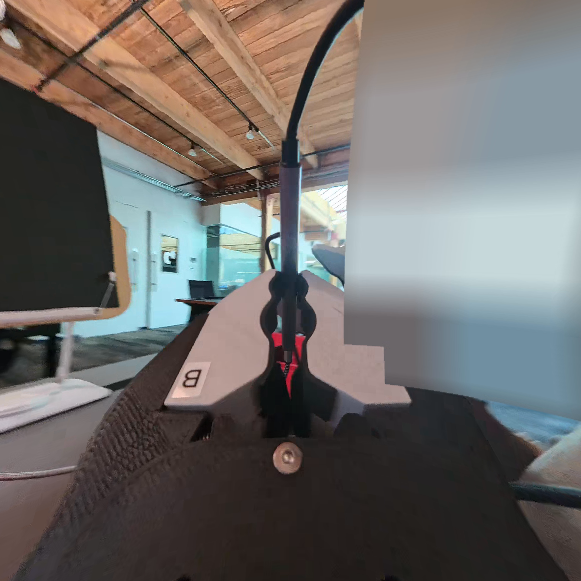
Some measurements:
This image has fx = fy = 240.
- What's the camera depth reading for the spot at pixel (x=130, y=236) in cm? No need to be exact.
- approx. 462 cm
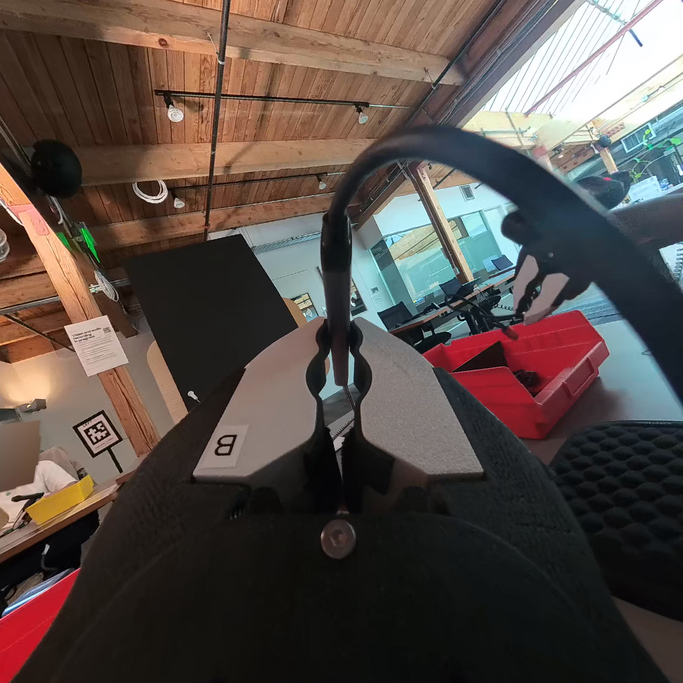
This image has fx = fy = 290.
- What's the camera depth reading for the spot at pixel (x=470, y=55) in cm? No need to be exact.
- approx. 351 cm
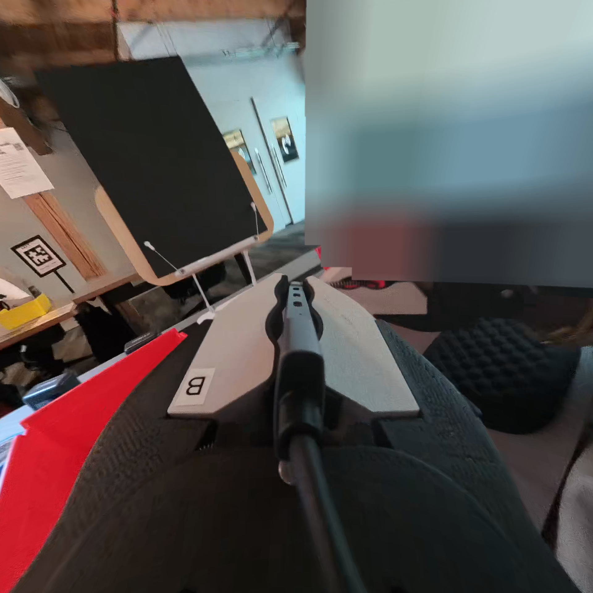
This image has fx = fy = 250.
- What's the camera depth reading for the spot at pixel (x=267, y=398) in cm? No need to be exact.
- approx. 7 cm
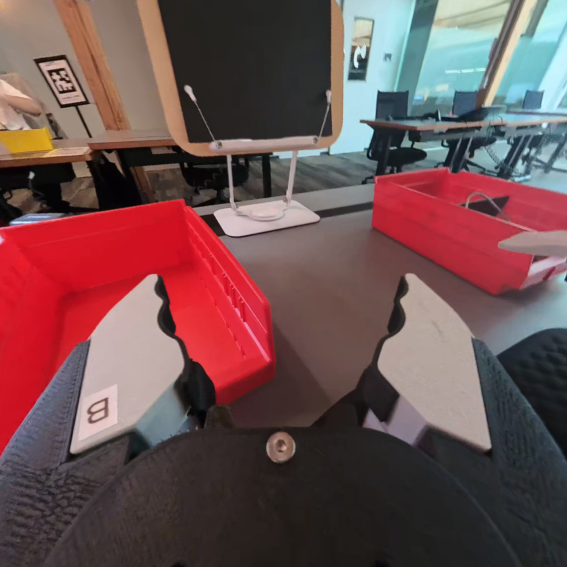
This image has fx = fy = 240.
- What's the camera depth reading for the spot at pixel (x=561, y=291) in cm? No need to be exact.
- approx. 35 cm
